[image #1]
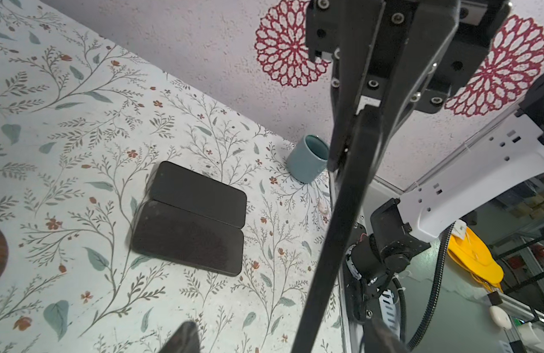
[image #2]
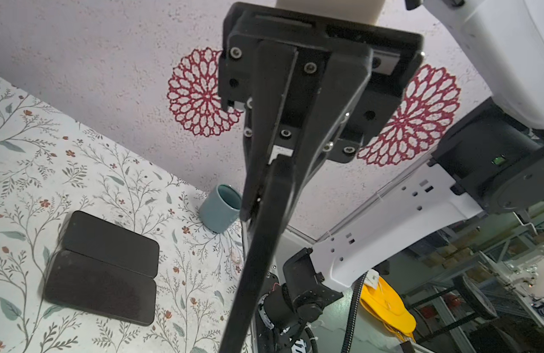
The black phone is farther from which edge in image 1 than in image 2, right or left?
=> Left.
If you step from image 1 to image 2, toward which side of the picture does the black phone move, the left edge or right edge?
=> Left edge.
